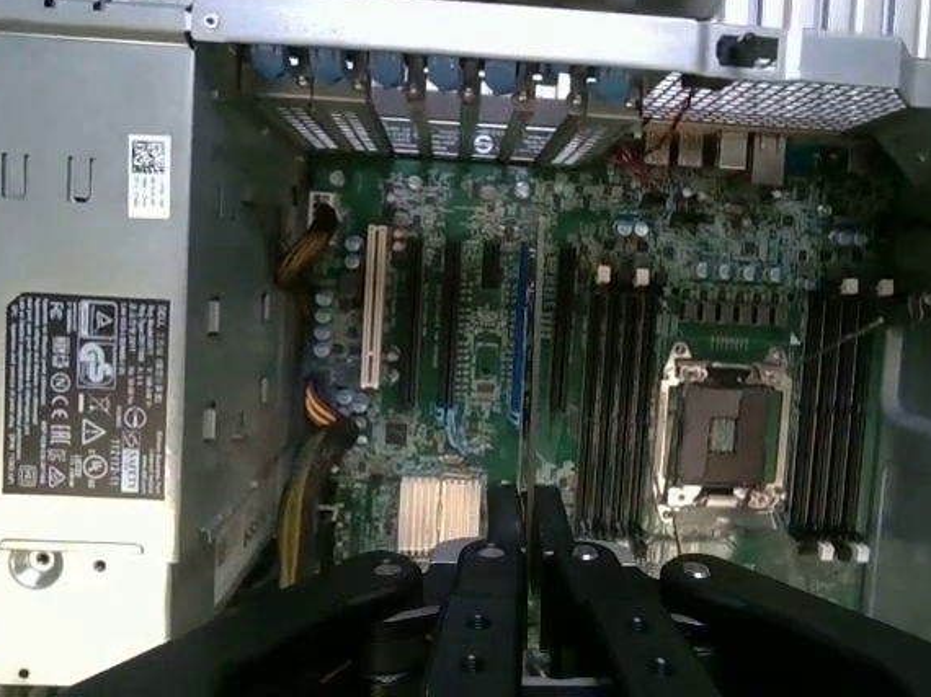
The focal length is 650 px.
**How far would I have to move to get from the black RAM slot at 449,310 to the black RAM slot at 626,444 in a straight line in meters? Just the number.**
0.123

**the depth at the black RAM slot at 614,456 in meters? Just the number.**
0.356

